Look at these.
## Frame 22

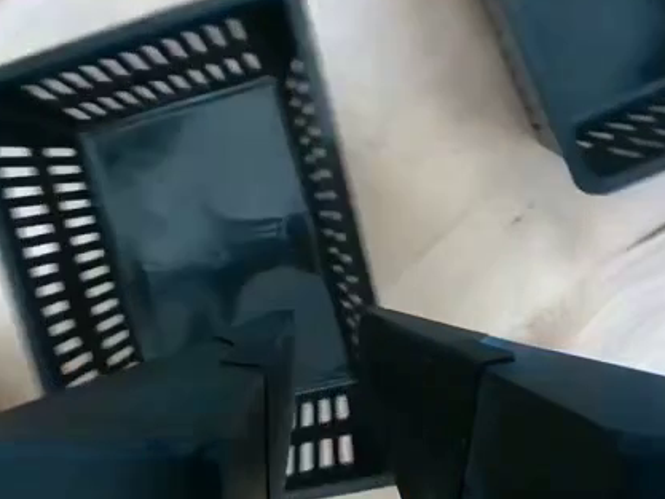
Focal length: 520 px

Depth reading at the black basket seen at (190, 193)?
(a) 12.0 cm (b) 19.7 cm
(b) 19.7 cm
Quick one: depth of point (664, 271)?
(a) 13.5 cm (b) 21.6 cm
(b) 21.6 cm
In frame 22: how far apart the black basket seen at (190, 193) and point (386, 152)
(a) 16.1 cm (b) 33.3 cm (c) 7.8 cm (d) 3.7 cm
(c) 7.8 cm
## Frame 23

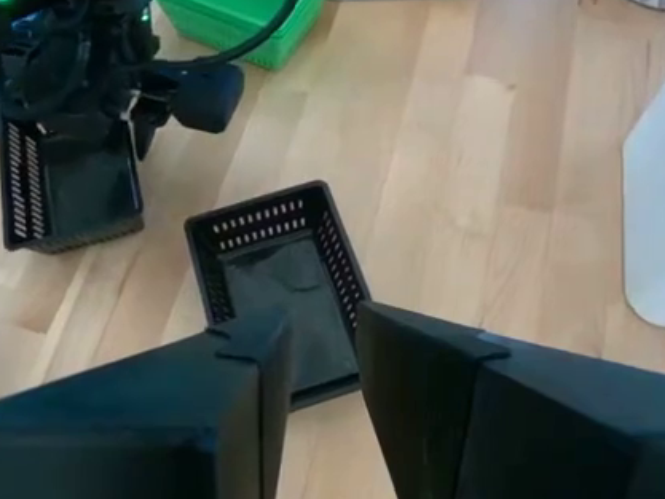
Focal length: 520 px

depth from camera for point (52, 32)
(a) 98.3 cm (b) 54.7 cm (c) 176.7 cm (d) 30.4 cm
(d) 30.4 cm
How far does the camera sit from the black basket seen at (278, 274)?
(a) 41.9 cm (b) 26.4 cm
(a) 41.9 cm
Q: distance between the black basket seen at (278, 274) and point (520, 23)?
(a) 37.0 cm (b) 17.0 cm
(a) 37.0 cm
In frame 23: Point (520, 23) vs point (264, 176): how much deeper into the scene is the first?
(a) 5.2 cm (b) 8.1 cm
(b) 8.1 cm
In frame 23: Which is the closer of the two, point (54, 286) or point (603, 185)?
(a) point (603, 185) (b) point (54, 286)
(b) point (54, 286)
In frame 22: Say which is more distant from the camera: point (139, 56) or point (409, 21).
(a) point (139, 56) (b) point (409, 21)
(b) point (409, 21)
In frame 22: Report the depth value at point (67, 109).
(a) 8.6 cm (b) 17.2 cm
(b) 17.2 cm
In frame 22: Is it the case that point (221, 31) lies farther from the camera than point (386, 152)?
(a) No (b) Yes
(a) No
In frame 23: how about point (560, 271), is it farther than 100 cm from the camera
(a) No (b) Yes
(a) No
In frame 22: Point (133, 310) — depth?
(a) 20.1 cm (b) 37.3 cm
(a) 20.1 cm
